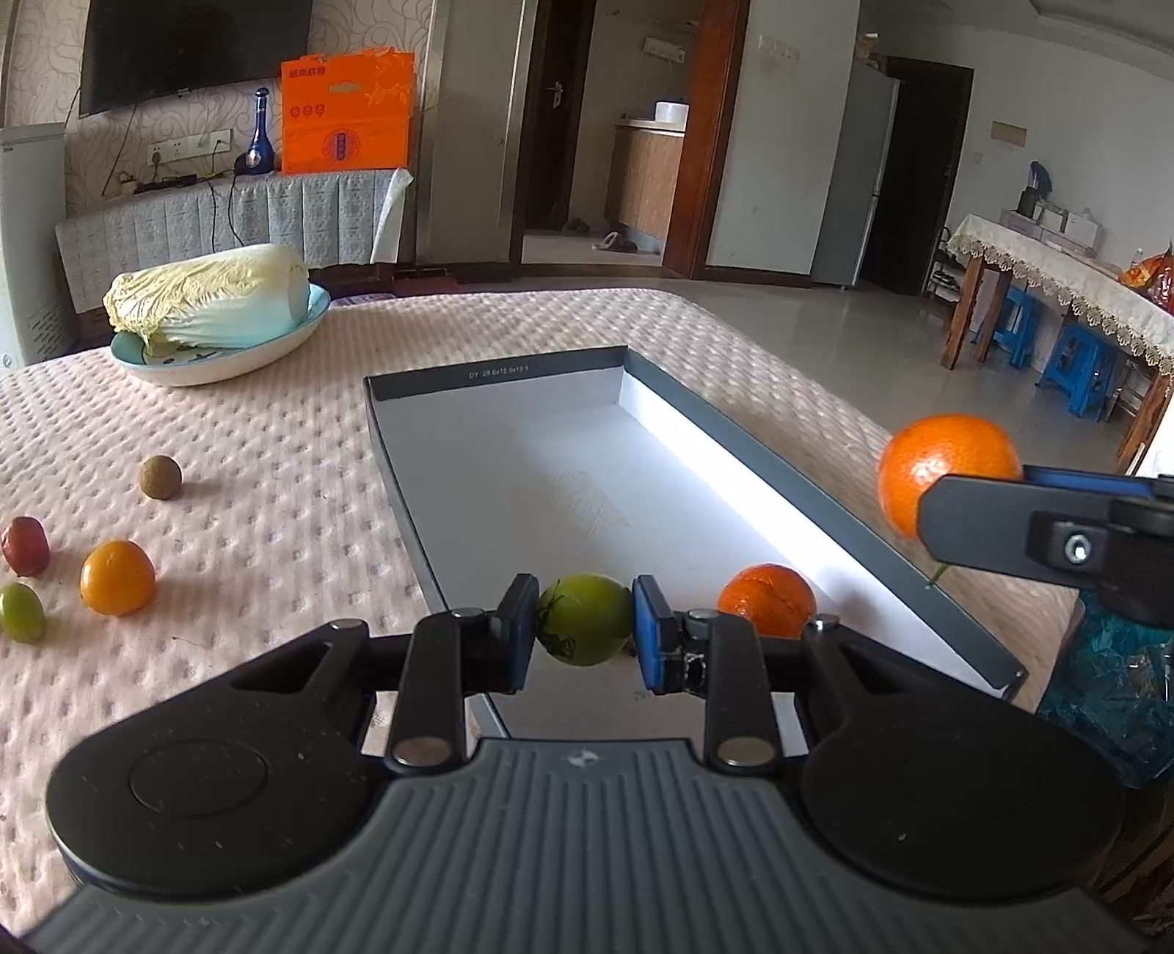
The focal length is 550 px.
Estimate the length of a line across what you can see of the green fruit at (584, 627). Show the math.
True span ~ 2.4 cm
Endpoints: (584, 574), (584, 667)
Apparent span = 667 - 574 = 93 px
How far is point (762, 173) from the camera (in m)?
2.425
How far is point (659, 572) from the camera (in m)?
0.239
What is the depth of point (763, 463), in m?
0.263
